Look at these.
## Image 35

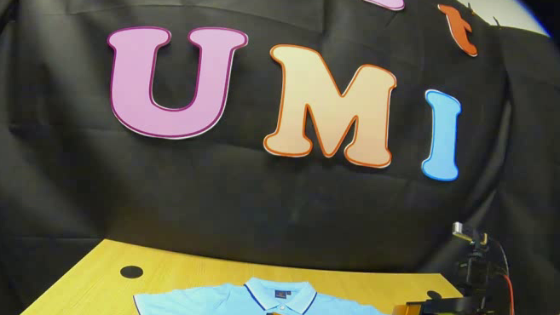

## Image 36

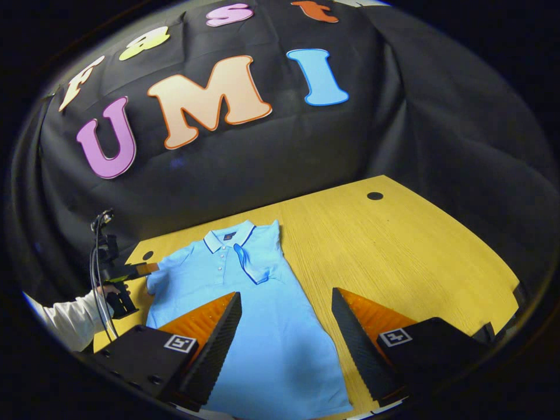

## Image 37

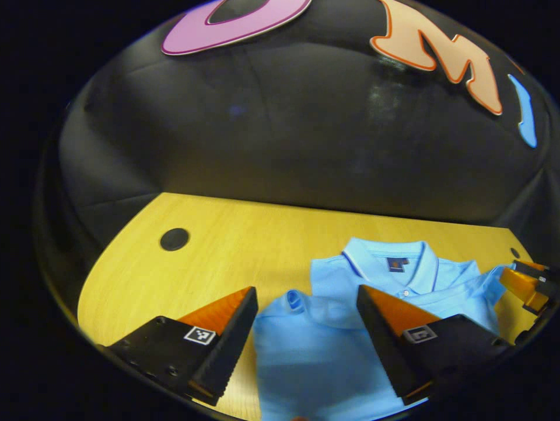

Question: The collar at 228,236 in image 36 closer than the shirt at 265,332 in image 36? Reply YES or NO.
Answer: NO.

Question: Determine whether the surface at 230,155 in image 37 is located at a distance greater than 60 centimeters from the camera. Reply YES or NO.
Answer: NO.

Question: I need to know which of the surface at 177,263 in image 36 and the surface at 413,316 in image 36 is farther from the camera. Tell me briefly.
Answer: It's the surface at 177,263 in image 36.

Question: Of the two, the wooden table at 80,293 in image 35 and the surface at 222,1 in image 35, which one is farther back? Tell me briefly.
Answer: It would be the surface at 222,1 in image 35.

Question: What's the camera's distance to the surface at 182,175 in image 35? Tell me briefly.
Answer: 58.1 centimeters from the camera.

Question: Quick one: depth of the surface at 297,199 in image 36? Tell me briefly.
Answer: It's about 65.3 centimeters away.

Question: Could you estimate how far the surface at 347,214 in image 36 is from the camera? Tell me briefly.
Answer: 50.5 centimeters, roughly.

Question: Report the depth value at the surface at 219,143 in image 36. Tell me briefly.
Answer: Maybe 52.9 centimeters.

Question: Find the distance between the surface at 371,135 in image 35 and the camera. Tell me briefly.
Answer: Close to 64.2 centimeters.

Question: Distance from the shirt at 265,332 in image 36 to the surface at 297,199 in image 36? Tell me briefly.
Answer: 49.6 centimeters or so.

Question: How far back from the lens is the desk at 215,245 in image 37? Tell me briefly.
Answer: The camera is 24.0 centimeters from the desk at 215,245 in image 37.

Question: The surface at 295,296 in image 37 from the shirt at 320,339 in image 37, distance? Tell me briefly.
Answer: That's roughly 5.9 centimeters.

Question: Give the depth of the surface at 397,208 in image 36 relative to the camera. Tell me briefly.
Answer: It's roughly 46.7 centimeters from the lens.

